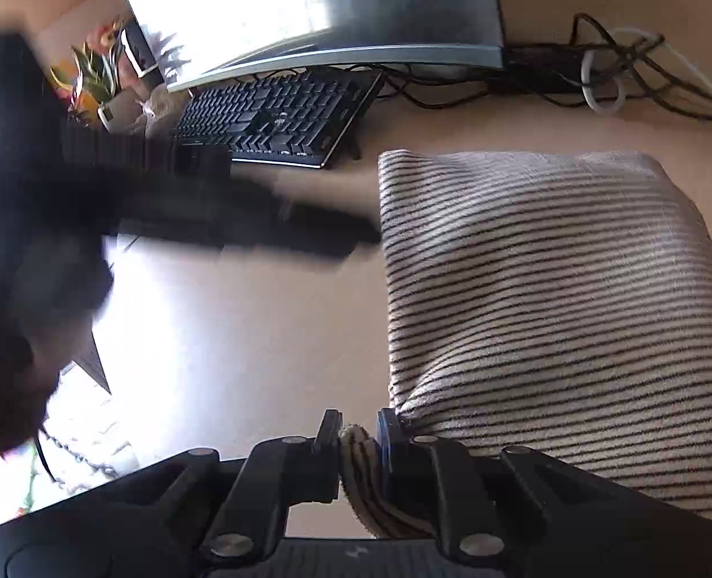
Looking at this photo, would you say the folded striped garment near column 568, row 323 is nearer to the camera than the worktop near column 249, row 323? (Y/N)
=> Y
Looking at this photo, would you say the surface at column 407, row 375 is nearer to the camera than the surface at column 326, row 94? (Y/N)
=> Y
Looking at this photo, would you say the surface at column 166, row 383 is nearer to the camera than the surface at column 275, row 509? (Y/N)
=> N
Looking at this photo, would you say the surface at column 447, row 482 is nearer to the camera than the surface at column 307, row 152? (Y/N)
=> Y
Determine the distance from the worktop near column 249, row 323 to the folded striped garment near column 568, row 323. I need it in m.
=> 0.219
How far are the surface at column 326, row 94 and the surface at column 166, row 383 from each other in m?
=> 0.326
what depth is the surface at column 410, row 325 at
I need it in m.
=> 0.138
